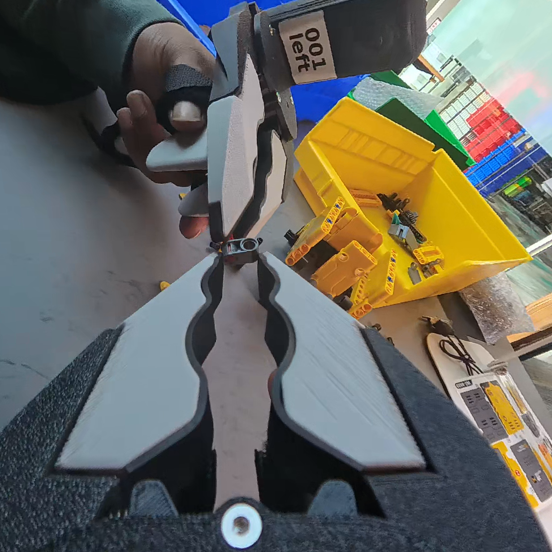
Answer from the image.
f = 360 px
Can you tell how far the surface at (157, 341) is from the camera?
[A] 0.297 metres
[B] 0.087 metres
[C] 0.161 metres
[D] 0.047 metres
[B]

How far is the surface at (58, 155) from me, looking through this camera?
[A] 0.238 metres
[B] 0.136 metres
[A]

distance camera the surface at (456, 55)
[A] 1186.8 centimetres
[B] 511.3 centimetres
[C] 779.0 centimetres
[B]

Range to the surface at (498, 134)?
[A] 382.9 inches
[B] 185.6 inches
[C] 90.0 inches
[B]

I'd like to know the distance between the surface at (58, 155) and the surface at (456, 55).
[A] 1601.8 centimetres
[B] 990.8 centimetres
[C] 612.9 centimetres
[C]

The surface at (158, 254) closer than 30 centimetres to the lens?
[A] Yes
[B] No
[A]

